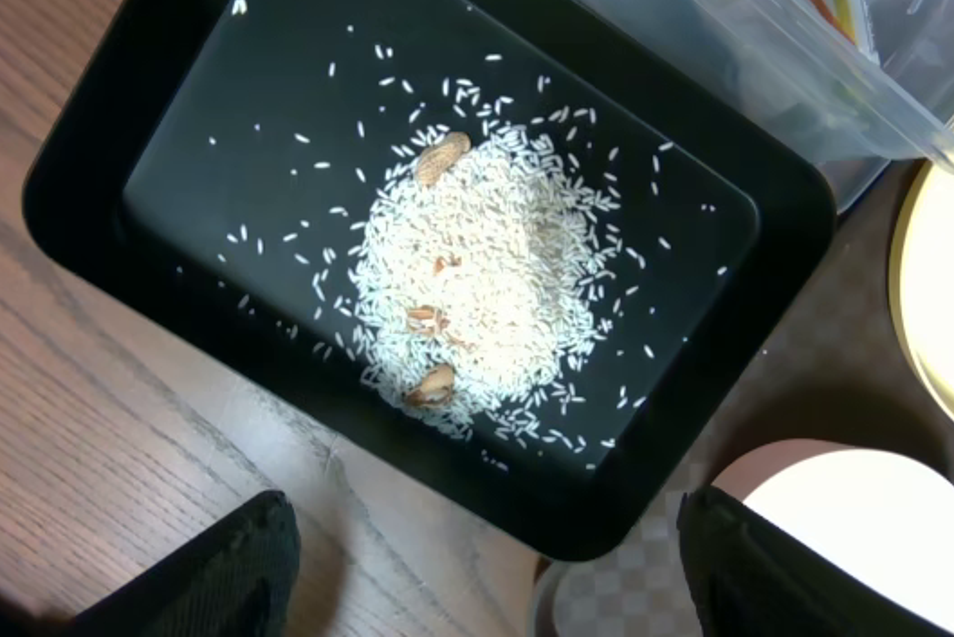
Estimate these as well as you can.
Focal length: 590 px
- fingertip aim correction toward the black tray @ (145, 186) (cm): left by 14.8 / up by 1.0
